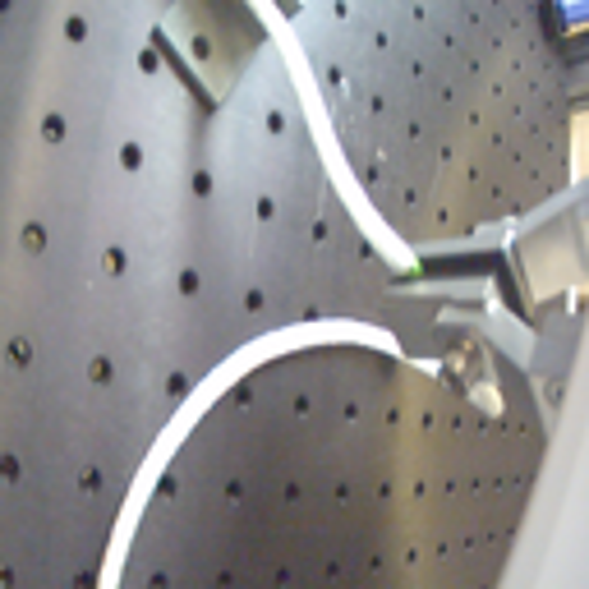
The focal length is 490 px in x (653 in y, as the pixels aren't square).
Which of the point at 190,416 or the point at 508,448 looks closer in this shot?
the point at 190,416

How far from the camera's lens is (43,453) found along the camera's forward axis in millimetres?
125

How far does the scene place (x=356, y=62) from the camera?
0.654 ft

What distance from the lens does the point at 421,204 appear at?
0.222m

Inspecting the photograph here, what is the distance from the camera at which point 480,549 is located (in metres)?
0.253

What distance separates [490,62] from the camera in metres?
0.266

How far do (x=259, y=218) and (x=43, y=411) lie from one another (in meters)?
0.088

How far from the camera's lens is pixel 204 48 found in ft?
0.522

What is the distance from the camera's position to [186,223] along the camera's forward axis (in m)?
0.153

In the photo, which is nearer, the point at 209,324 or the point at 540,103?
the point at 209,324

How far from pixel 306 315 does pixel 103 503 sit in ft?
0.305

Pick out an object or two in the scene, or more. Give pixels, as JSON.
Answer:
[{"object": "cable", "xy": [301, 347]}]

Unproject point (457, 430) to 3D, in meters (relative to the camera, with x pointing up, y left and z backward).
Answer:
(-0.051, -0.082, -0.237)

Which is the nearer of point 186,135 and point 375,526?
point 186,135

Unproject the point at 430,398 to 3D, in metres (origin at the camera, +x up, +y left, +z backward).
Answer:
(-0.036, -0.063, -0.224)

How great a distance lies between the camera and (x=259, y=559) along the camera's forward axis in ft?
0.549

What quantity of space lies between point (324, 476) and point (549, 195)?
23.5cm
